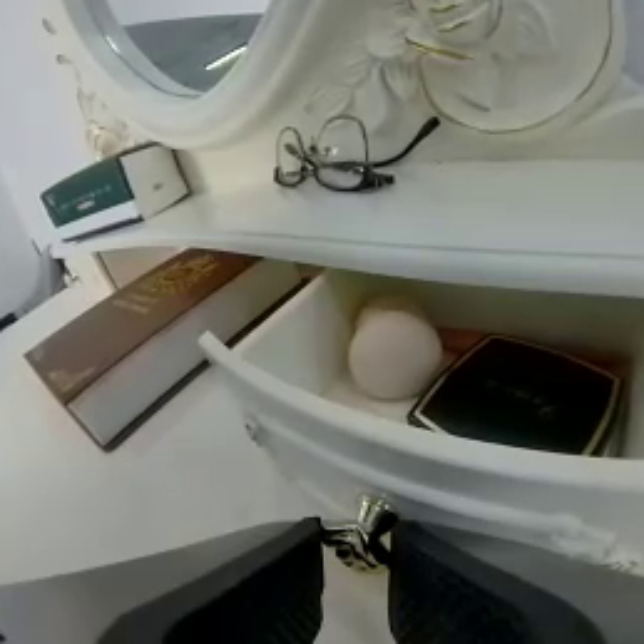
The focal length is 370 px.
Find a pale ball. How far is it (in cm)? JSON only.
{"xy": [396, 354], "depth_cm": 18.9}
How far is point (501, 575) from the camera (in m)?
0.069
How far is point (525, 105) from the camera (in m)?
0.192
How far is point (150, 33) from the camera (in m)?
0.351
